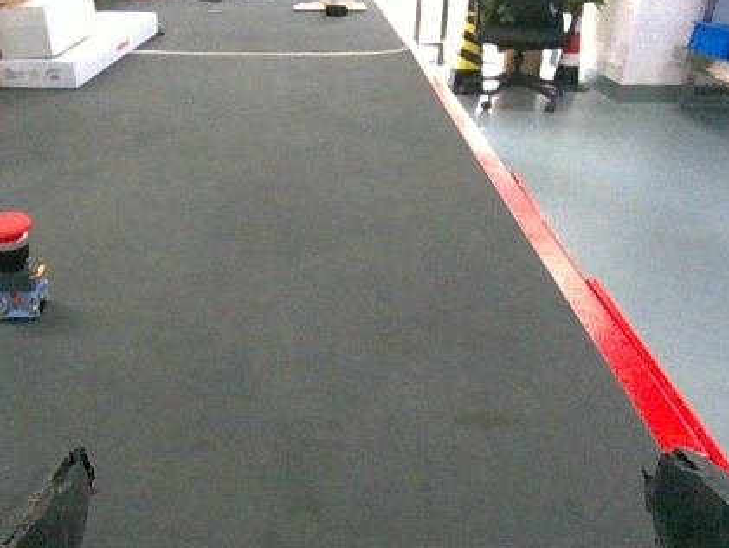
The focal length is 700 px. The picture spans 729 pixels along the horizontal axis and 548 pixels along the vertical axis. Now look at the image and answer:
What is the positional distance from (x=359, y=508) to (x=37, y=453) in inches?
7.63

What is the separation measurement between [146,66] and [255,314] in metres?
0.941

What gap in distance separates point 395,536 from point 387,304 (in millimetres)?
243

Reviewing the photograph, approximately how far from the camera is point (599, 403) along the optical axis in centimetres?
47.4

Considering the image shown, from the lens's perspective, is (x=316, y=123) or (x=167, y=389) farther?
(x=316, y=123)

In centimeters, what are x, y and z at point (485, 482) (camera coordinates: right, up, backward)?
(6.9, -12.0, -40.1)

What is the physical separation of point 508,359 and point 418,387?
0.256 feet

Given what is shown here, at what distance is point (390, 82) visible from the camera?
125.4 centimetres

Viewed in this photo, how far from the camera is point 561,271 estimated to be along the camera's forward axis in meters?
0.651

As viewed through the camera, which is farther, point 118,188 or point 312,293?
point 118,188

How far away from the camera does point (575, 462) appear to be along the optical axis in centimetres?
42.2

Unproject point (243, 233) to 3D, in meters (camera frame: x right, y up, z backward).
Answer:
(-0.121, 0.040, -0.690)

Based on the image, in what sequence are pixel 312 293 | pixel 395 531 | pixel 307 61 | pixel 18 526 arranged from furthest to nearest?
pixel 307 61 → pixel 312 293 → pixel 395 531 → pixel 18 526

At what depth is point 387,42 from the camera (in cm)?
159.5

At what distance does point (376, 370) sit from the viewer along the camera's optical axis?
49.2cm

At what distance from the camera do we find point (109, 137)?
37.00 inches

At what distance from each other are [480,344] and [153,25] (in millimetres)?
1331

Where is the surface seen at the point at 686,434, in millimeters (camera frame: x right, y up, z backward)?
(204, -103, -456)

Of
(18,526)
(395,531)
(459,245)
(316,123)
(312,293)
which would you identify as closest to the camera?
(18,526)

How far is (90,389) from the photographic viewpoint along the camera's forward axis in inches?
17.77

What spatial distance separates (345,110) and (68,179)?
457mm

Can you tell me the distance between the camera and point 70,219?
69.9 cm

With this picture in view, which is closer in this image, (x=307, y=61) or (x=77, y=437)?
(x=77, y=437)
